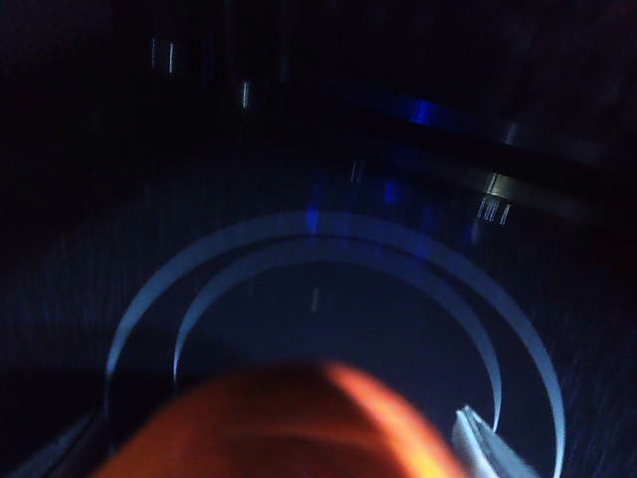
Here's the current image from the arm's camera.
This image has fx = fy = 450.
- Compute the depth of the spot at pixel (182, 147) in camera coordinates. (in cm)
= 26.2
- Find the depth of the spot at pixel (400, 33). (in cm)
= 25.6
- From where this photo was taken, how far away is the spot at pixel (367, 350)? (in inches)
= 6.7
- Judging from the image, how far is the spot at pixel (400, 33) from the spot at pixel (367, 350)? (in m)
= 0.181
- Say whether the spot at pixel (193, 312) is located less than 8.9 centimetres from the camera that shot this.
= No.
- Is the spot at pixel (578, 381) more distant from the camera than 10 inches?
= No.
